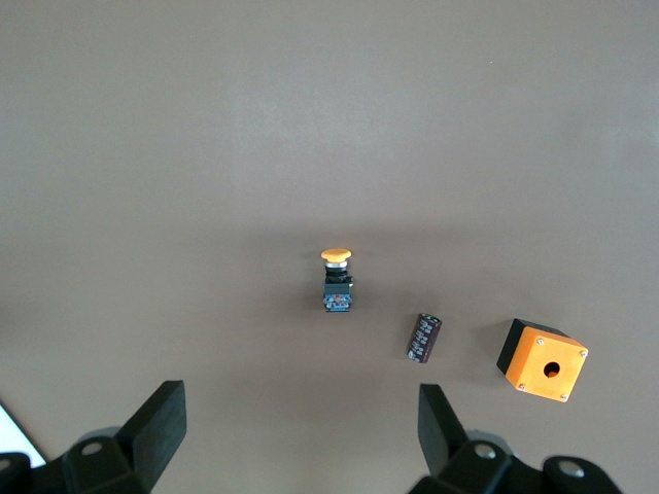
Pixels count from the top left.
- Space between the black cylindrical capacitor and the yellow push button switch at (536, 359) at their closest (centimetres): 10
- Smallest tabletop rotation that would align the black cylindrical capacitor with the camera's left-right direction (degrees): 70
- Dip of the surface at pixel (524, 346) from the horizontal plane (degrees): 89
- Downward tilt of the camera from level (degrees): 79
